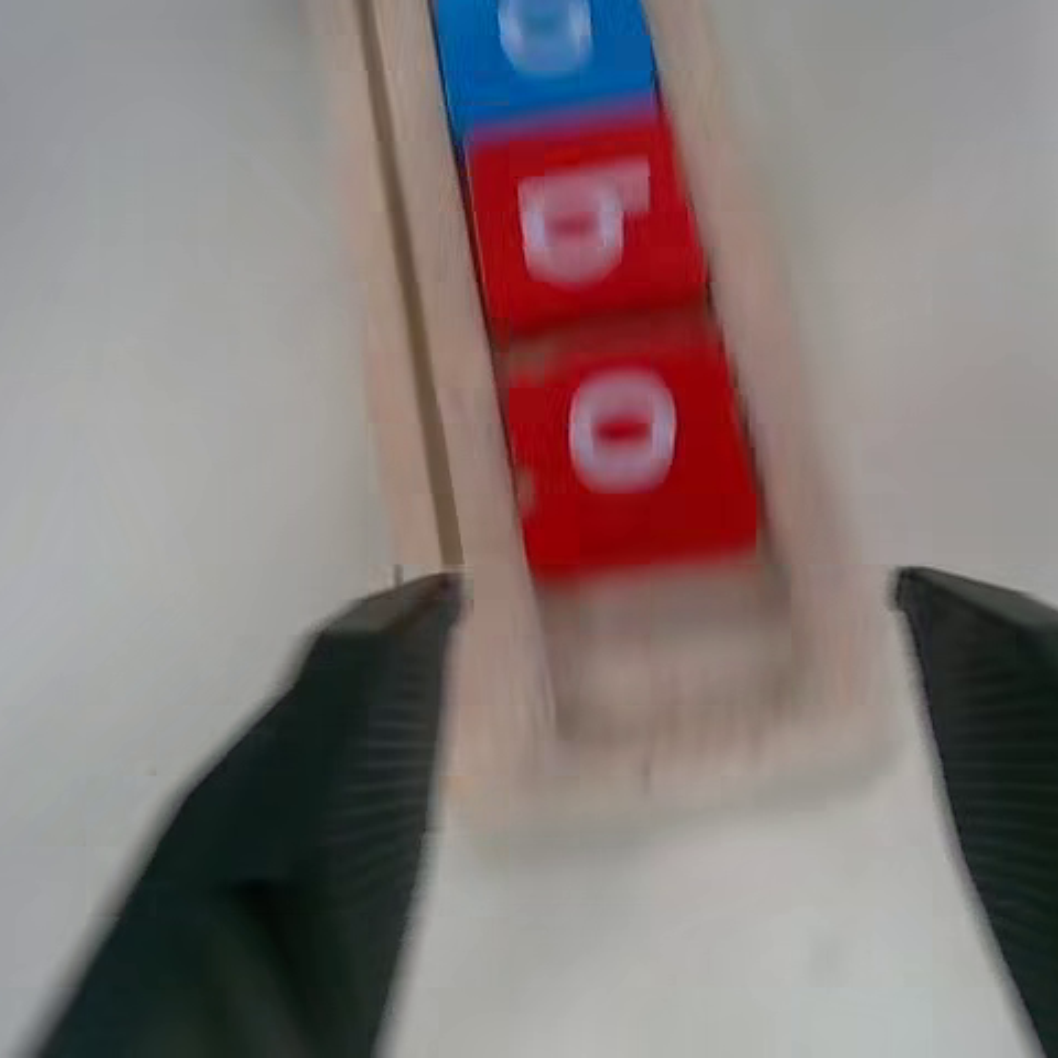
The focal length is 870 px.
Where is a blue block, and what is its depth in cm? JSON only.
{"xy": [521, 60], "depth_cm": 13.0}
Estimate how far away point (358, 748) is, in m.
0.066
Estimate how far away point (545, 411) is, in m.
0.118
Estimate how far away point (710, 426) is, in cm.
11.5
